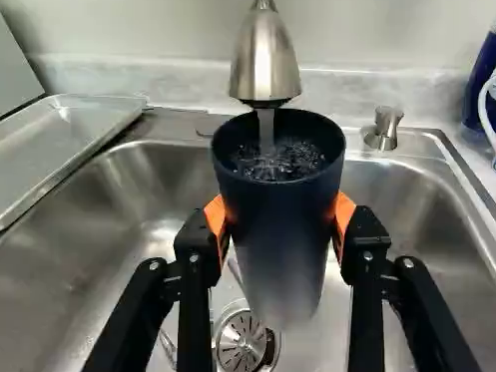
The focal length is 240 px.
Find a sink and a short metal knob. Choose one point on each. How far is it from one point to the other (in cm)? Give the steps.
Sink: pixel (429, 194), depth ≈ 34.1 cm
Short metal knob: pixel (385, 129), depth ≈ 37.4 cm
Gap across the image ≈ 11.0 cm
Depth gap = 37.4 - 34.1 = 3.3 cm
Total distance = sqrt(gap across the image^2 + depth gap^2) = sqrt(11.0^2 + 3.3^2) = 11.5 cm
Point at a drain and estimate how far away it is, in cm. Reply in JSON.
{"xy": [242, 343], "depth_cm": 36.4}
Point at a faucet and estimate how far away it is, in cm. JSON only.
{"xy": [265, 55], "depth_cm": 14.7}
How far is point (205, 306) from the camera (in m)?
0.101
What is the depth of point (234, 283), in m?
0.432
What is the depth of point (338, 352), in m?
0.349
